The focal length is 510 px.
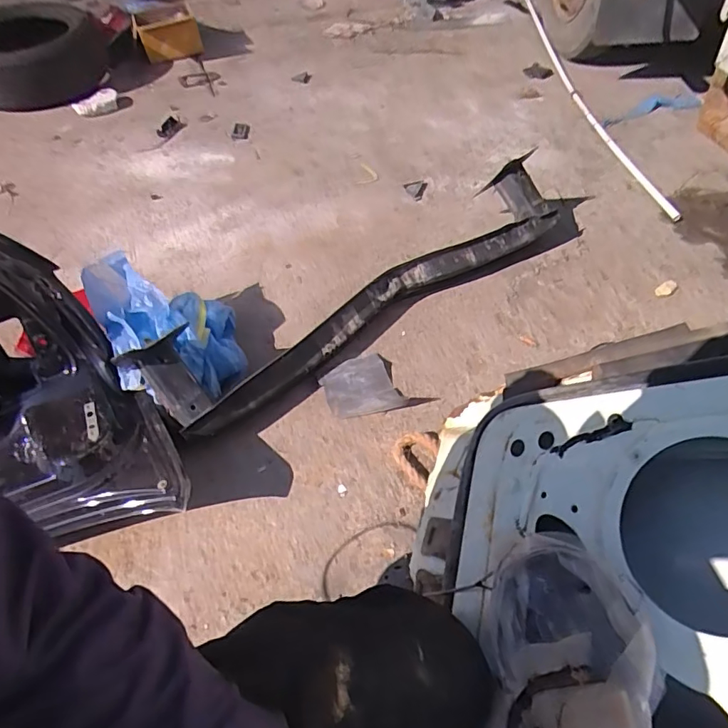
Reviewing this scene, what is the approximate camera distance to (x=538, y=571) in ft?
1.618

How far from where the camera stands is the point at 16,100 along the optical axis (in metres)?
2.167

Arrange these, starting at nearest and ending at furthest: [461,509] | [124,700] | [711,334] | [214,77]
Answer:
[124,700]
[711,334]
[461,509]
[214,77]

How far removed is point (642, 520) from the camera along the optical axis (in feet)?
1.733

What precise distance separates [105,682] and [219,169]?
1.731 meters

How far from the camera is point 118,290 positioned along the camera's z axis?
103.5cm

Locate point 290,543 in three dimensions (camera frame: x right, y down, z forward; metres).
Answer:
(-0.125, 0.307, 0.870)

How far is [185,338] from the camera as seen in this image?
40.65 inches

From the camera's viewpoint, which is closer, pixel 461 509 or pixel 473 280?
pixel 461 509

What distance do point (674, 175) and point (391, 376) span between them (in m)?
1.216

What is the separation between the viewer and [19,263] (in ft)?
3.026

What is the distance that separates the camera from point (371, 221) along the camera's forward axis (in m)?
1.487

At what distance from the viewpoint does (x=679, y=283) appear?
126.8 cm

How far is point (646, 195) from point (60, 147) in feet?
6.980

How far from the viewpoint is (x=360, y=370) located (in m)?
1.090

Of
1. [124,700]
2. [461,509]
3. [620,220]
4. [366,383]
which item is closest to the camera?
[124,700]

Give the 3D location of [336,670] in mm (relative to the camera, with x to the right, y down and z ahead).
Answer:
(-22, 245, 405)

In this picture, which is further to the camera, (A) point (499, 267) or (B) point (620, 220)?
(B) point (620, 220)

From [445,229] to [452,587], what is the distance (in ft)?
3.588

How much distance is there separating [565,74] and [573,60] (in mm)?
255

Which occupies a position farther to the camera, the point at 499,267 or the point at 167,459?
the point at 499,267

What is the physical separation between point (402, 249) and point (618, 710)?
121.7 cm

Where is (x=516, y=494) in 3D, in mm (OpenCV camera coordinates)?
(167, 143, 554)
